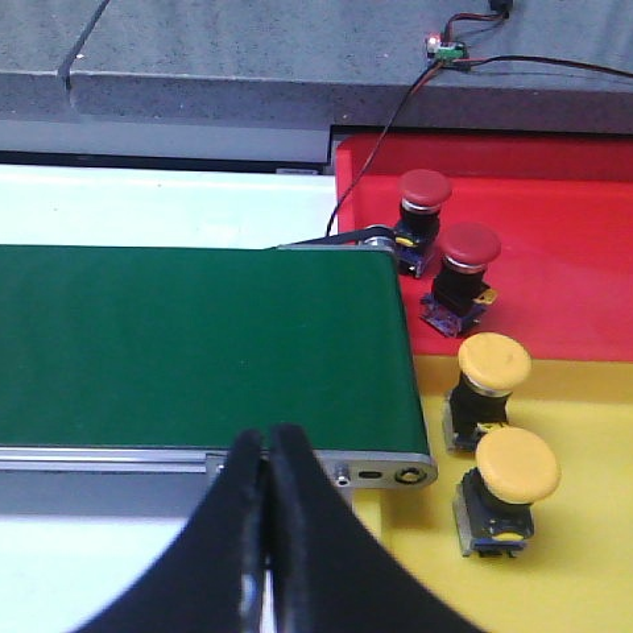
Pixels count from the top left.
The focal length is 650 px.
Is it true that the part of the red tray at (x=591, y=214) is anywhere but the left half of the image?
yes
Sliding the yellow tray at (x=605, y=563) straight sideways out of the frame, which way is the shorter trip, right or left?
right
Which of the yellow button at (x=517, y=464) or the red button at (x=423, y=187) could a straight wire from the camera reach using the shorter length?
the yellow button
